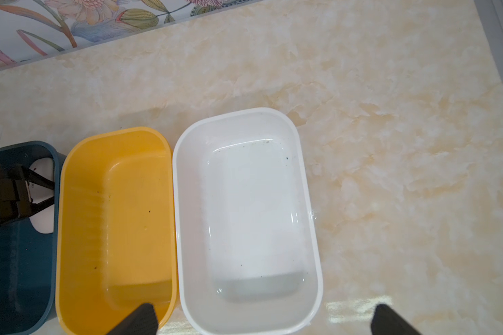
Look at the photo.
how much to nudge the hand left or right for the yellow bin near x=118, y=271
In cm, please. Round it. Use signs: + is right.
-22
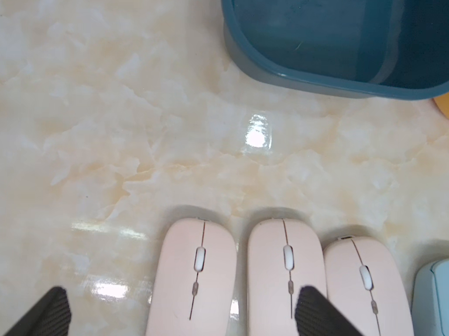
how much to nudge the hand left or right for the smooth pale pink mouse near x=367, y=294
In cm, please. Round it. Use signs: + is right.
13
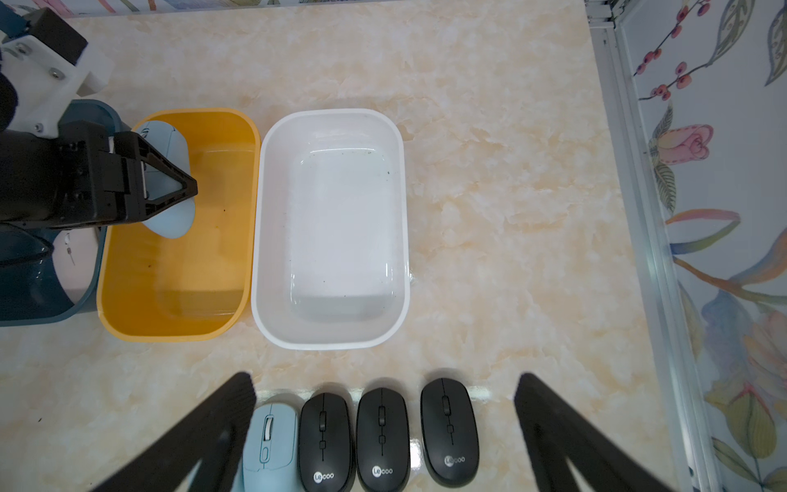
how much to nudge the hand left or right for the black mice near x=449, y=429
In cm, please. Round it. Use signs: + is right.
7
